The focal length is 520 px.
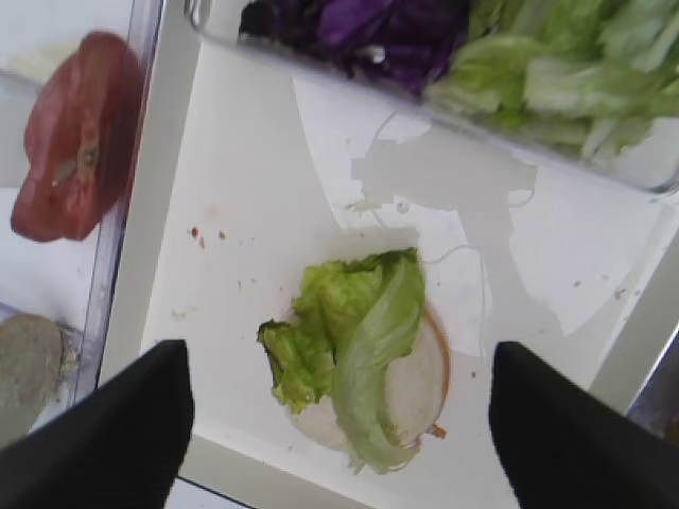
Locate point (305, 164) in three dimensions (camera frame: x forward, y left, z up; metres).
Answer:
(0.254, 0.018, 0.036)

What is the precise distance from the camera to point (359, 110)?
0.241 metres

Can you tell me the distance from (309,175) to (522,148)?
0.327 feet

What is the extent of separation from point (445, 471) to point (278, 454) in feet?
0.316

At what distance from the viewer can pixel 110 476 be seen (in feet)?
0.270

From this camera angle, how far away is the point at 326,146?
0.817 feet

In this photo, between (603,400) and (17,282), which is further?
(17,282)

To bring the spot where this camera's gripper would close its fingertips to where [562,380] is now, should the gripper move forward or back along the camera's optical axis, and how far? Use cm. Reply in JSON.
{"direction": "back", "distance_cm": 2.2}

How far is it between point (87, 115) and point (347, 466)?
22.8 cm

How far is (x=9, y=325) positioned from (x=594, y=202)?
28.5 cm

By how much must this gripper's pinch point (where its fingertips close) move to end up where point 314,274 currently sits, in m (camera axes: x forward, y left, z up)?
(0.133, 0.013, 0.016)

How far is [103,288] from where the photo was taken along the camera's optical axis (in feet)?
0.965

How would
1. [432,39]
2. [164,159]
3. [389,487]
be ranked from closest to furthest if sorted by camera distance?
1. [432,39]
2. [164,159]
3. [389,487]

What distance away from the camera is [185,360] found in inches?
4.52

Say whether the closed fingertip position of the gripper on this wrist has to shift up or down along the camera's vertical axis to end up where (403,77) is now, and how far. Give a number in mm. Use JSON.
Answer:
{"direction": "up", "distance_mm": 98}

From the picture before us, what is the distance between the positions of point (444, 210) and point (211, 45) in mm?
135

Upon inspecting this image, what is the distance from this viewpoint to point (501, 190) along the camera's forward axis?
23.9 cm

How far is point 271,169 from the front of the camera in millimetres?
257

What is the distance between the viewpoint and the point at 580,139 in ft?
0.627

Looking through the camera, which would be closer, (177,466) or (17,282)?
(177,466)

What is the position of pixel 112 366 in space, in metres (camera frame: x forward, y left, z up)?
(0.291, 0.128, -0.072)

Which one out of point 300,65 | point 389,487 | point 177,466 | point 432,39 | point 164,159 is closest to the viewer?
point 177,466

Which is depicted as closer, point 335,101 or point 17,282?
point 335,101

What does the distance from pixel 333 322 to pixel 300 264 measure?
1.49 inches

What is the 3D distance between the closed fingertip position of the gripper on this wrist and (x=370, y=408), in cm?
13.7

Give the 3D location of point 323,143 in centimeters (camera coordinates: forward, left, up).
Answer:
(24.9, 0.9, 4.6)

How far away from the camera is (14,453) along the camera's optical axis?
74 millimetres
